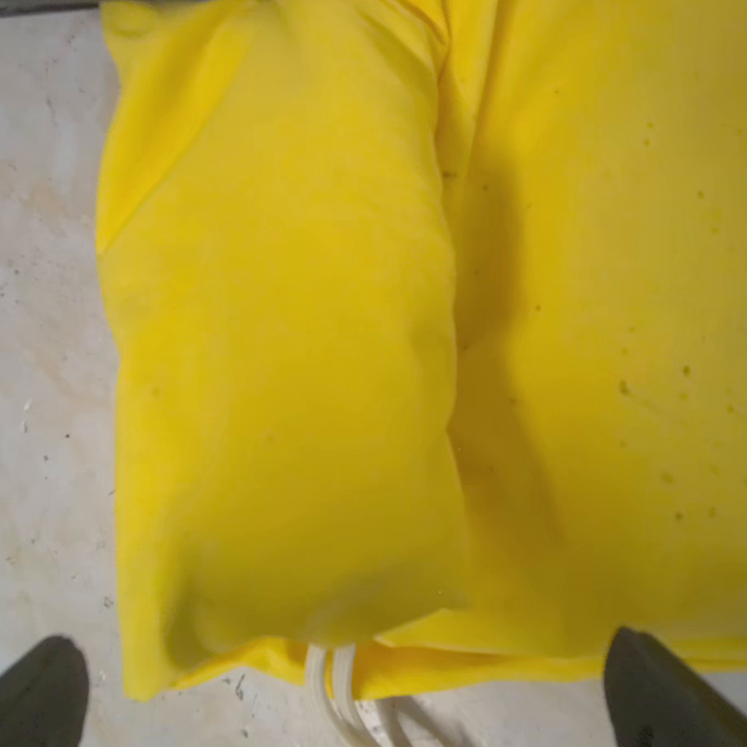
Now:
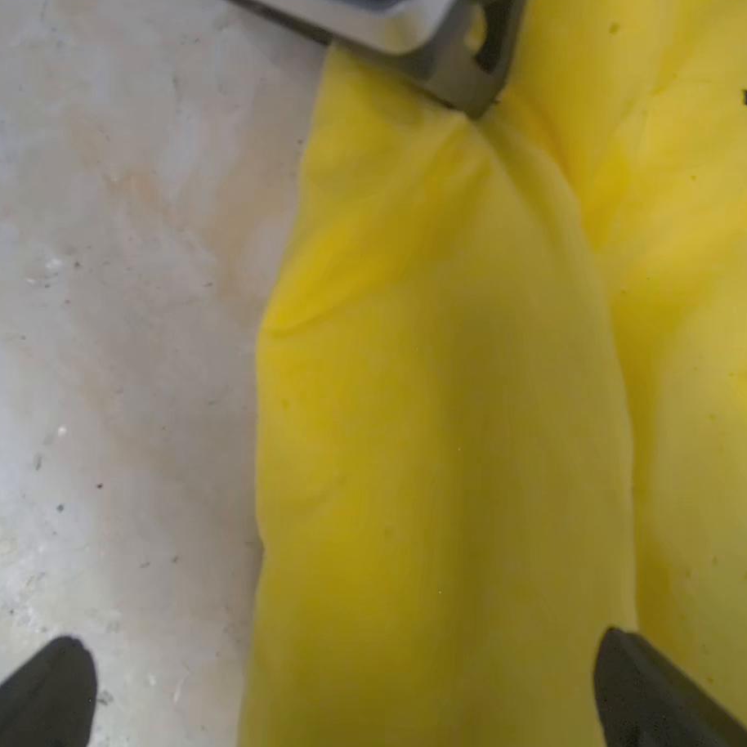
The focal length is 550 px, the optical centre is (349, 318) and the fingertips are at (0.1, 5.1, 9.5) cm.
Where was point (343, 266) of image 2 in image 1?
[132, 171]
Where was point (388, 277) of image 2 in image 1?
[171, 164]
